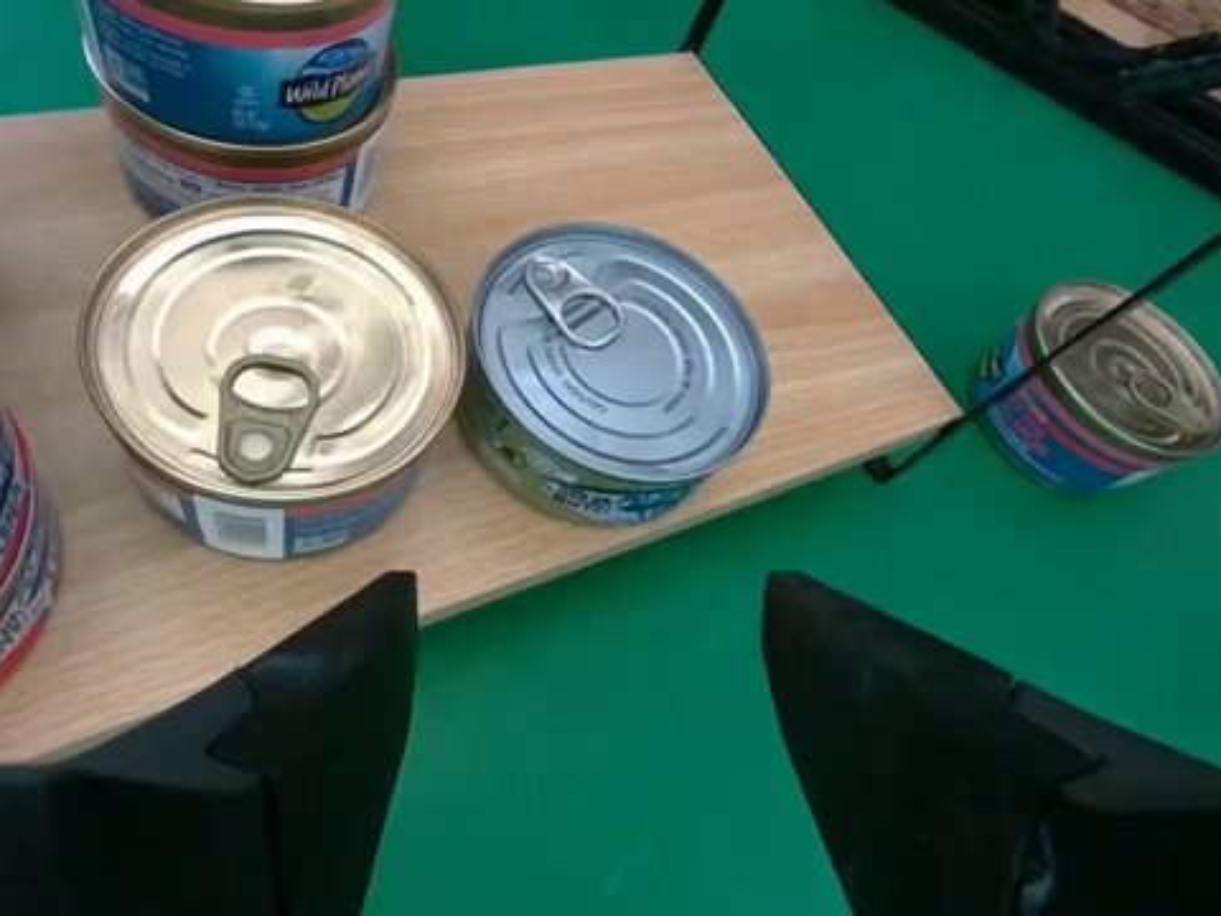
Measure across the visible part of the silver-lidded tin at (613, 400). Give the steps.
Physical span ≈ 9.0 cm
Edge pixels: (597, 526), (635, 231)
Span in pixels = √((635 − 597)² + (526 − 231)²) = 297 px
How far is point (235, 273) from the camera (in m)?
0.20
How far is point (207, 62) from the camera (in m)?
0.19
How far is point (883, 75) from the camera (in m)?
0.47
